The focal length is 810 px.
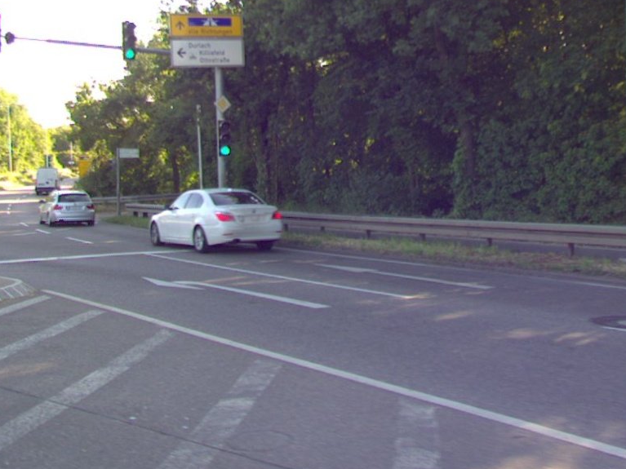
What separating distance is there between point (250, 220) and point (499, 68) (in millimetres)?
9024

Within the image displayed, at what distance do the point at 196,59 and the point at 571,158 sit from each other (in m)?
12.3

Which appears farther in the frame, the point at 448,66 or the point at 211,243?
the point at 448,66

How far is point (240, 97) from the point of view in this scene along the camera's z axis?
92.3 ft

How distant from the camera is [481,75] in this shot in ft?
65.8

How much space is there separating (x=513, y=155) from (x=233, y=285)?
8894mm

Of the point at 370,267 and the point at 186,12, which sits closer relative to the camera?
the point at 370,267

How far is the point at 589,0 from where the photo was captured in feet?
55.1

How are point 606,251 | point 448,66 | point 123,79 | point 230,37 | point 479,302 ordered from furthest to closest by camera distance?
1. point 123,79
2. point 230,37
3. point 448,66
4. point 606,251
5. point 479,302

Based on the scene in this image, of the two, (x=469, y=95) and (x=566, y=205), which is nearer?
(x=566, y=205)

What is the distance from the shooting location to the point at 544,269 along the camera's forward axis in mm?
13393

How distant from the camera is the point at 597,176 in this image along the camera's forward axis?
17.1 m

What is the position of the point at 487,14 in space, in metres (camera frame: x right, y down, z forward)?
(3.58, -4.39, 16.25)

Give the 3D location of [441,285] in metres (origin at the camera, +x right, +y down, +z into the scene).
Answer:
(2.00, 0.75, 12.63)

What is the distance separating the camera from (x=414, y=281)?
1297 centimetres

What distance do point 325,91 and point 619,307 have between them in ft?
49.3

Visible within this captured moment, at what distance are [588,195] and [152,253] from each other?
33.4ft

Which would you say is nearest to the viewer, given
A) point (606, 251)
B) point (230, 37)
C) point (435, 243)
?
point (606, 251)

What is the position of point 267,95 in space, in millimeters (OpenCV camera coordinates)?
(-1491, -4492, 26700)

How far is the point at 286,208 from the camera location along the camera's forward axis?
17549 millimetres

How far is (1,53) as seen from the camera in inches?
891

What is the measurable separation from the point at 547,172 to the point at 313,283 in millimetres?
7610

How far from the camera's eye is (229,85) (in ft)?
90.7
